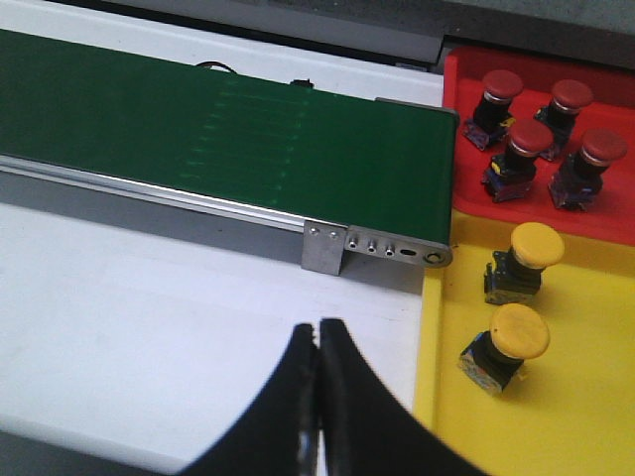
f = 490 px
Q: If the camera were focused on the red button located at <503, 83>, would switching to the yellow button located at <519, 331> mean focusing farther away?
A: No.
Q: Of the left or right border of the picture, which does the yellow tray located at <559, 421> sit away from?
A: Left.
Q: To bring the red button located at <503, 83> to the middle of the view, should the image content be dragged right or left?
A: Left.
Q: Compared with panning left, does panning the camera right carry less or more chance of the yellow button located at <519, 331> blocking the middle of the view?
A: More.
